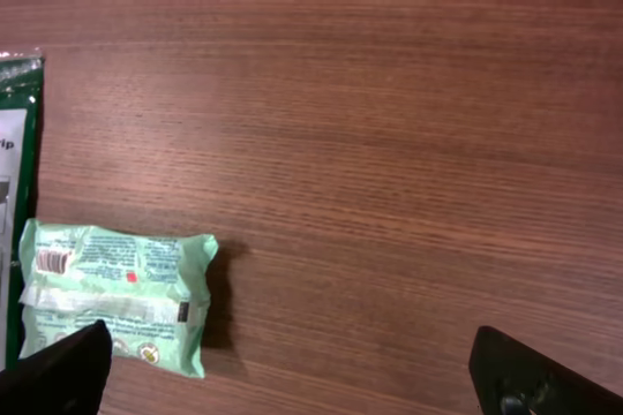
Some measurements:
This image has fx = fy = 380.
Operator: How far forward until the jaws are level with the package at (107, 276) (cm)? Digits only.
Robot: 10.3
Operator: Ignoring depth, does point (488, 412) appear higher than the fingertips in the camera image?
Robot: no
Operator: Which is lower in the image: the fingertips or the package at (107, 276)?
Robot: the fingertips
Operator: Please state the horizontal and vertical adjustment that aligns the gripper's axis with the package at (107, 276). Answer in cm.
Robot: 10.4 to the left; 5.2 down
